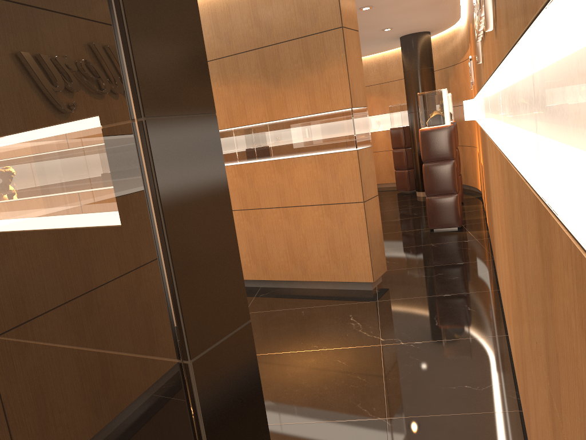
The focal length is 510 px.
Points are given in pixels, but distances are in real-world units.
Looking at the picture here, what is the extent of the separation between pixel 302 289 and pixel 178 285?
152 inches

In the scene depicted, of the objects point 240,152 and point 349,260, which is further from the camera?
point 240,152

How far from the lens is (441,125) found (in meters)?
7.14

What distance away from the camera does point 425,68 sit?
33.6 ft

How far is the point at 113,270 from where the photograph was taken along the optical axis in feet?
5.05

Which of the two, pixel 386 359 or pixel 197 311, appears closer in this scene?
pixel 197 311

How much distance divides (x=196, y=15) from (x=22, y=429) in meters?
1.51

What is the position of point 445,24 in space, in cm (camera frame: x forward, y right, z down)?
(973, 292, -373)

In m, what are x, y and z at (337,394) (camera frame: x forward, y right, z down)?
(3.29, 0.29, 1.13)

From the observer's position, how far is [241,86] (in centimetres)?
541

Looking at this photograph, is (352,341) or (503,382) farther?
(352,341)

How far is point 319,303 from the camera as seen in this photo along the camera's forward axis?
5062 mm

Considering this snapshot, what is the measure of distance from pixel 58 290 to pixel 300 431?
6.65ft

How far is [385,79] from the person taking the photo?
1248 cm

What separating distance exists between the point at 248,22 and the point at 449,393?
4.00 metres

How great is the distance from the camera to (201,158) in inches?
76.7

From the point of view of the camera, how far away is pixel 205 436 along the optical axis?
190 centimetres

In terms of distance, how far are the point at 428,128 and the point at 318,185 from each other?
2.73 meters

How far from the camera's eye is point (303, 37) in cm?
496

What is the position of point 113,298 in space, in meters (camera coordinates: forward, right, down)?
(1.53, -0.54, 0.24)

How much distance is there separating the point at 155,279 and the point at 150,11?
92 centimetres

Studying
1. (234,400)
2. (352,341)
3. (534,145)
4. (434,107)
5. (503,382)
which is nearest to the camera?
(534,145)

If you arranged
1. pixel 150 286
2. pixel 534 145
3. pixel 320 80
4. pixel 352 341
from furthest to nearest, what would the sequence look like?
pixel 320 80, pixel 352 341, pixel 150 286, pixel 534 145
